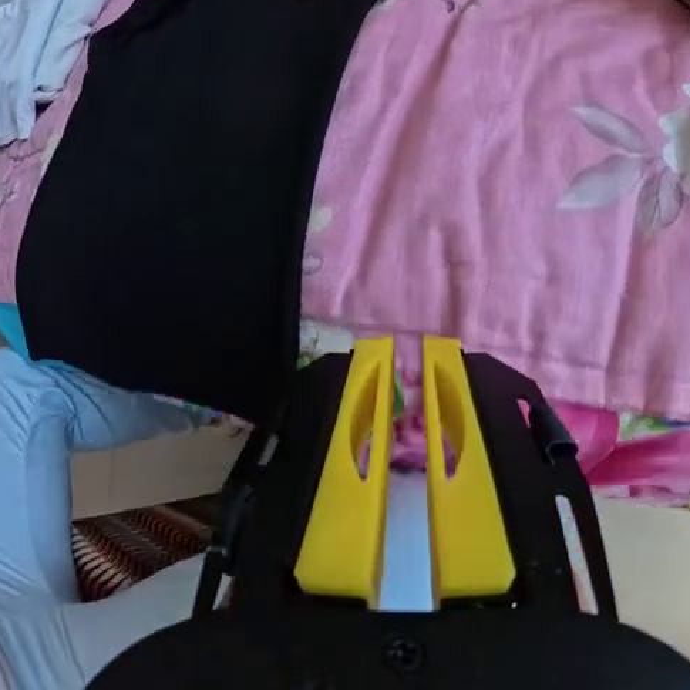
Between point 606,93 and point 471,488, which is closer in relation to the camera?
point 471,488

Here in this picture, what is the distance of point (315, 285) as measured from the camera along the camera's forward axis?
10.96 inches

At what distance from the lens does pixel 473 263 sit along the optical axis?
0.228m

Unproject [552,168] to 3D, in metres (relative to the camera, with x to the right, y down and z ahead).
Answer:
(0.130, -0.114, 0.218)

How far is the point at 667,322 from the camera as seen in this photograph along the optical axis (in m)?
0.186

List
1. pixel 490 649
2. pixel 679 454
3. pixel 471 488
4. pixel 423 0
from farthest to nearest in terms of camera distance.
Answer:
pixel 423 0 > pixel 679 454 > pixel 471 488 > pixel 490 649

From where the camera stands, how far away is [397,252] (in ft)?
0.823

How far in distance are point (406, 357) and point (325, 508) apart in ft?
0.609

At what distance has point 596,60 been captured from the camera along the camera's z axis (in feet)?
0.709

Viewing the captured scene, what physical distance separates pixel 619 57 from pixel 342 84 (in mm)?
227

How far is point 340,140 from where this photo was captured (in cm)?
28.6

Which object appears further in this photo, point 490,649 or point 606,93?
point 606,93

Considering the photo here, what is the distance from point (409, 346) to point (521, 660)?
0.215m

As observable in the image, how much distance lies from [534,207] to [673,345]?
0.122 metres

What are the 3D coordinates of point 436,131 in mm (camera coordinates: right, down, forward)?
(59, -148, 248)

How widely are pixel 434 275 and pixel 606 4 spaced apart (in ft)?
0.992

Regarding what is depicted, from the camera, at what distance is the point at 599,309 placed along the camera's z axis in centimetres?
20.5

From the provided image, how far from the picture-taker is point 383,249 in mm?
256

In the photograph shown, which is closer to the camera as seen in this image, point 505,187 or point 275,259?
point 505,187

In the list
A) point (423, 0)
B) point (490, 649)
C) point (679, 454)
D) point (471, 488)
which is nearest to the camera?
point (490, 649)

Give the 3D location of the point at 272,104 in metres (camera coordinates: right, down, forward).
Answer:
(-0.064, -0.191, 0.288)

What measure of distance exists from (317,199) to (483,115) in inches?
5.24

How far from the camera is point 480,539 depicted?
0.062 metres
